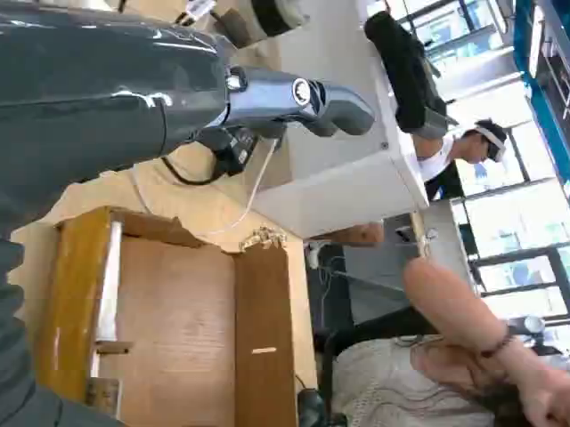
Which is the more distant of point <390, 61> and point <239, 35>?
point <239, 35>

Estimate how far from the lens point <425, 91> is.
49.9 cm

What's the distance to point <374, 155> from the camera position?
49.8 cm

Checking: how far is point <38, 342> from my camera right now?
26.7 cm

